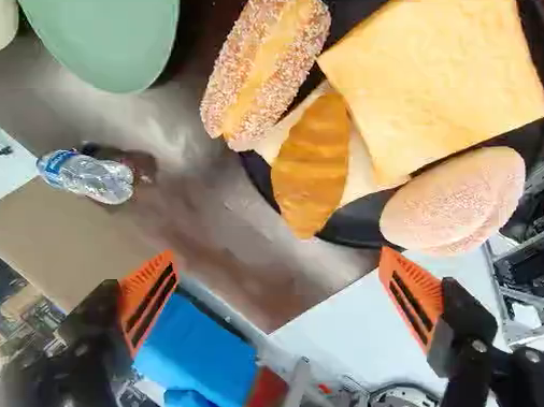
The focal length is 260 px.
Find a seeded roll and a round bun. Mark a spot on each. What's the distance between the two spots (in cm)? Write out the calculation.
Seeded roll: at (266, 63), depth: about 17.3 cm
Round bun: at (454, 202), depth: about 17.3 cm
Difference in the image plane: about 15.8 cm
Depth difference = 17.3 - 17.3 = 0.0 cm
Distance = sqrt(difference in the image plane^2 + depth difference^2) = sqrt(15.8^2 + 0.0^2) = 15.8 cm
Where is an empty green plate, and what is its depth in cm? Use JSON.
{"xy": [101, 1], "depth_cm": 26.1}
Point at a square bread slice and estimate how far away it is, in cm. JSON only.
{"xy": [441, 59], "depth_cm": 15.2}
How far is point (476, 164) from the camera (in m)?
0.172
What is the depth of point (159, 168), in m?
0.367
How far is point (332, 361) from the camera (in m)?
1.929
